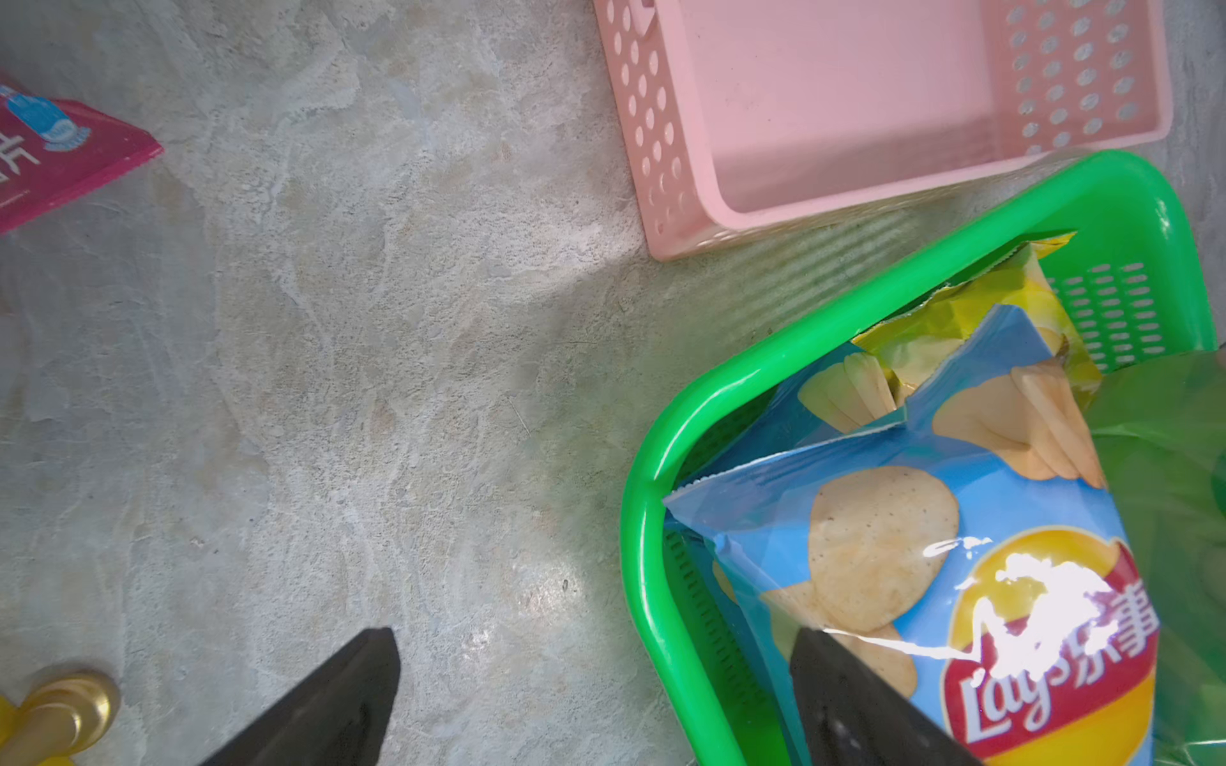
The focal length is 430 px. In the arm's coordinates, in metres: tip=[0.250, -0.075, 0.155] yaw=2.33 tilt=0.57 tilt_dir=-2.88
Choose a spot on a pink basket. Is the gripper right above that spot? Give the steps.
Pink basket: pixel (798, 110)
Going straight down, the gripper lands at: (520, 501)
Gap right in the image ≈ 0.174 m
Gap up in the image ≈ 0.227 m
Image right, in the arm's axes = (cos(yaw), sin(yaw)) = (cos(2.33), sin(2.33)) = (-0.688, 0.725)
Image up, in the arm's axes = (-sin(yaw), cos(yaw)) = (-0.725, -0.688)
Move = gap right · image right + gap up · image up = 0.174 · (-0.688, 0.725) + 0.227 · (-0.725, -0.688) = (-0.284, -0.030) m
Target = tip + move = (0.250, -0.075) + (-0.284, -0.030) = (-0.034, -0.105) m
Length of the move = √((-0.284)² + (-0.030)²) = 0.286 m
Lined up (within 0.02 m)? 0.286 ≥ 0.02, so no
